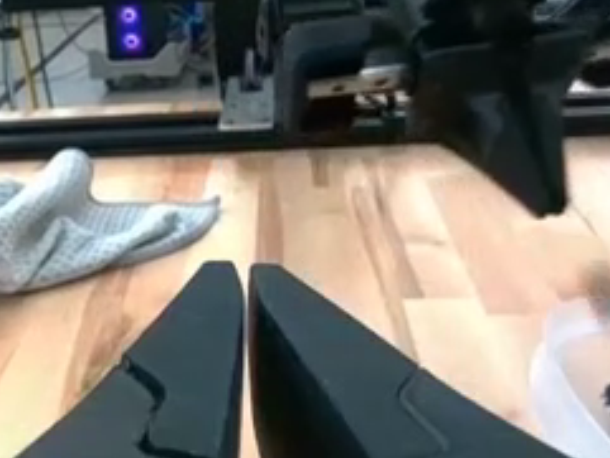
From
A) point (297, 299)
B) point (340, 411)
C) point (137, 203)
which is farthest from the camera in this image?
point (137, 203)

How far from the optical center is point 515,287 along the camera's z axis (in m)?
0.529

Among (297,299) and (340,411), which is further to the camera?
(297,299)

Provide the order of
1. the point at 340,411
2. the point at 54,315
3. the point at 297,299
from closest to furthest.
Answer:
1. the point at 340,411
2. the point at 297,299
3. the point at 54,315

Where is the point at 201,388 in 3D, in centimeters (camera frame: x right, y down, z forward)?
(-0.9, 1.4, 7.1)

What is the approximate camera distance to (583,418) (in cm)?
38.6

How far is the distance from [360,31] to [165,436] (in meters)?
0.329

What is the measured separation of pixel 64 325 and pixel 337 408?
0.446m

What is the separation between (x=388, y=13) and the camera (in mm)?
392

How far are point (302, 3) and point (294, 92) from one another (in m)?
0.336

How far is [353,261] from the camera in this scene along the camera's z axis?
1.835 ft

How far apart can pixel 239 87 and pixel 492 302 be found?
18.09 inches

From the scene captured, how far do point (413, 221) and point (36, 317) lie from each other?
278 millimetres

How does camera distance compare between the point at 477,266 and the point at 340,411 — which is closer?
the point at 340,411

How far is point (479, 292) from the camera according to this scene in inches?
20.68

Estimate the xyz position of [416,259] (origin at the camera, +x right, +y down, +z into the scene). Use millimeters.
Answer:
(70, 19, 563)

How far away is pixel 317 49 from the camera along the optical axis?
371 millimetres

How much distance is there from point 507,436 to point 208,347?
2.7 centimetres

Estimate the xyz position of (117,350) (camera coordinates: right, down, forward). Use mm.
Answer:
(-107, 69, 462)

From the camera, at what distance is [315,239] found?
0.592 meters

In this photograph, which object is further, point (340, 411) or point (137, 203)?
point (137, 203)

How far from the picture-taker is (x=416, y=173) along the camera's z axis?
69.9 centimetres

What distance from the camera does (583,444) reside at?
14.86 inches
